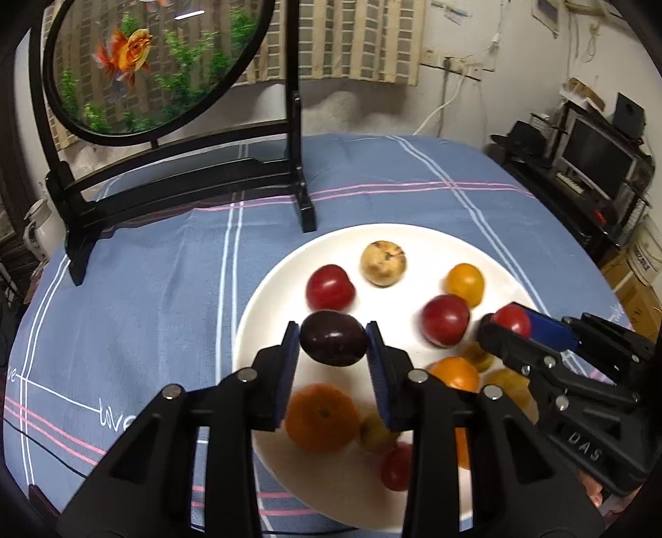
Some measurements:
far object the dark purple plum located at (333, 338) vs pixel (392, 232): Pixel (392, 232).
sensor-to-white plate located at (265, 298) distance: 7.3 inches.
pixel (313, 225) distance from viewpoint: 11.3 inches.
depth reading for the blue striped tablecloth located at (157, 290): 8.3 inches.
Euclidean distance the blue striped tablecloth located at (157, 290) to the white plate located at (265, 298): 5.0 inches.
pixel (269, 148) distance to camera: 16.7 inches.
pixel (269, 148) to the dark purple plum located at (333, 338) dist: 16.4 inches.
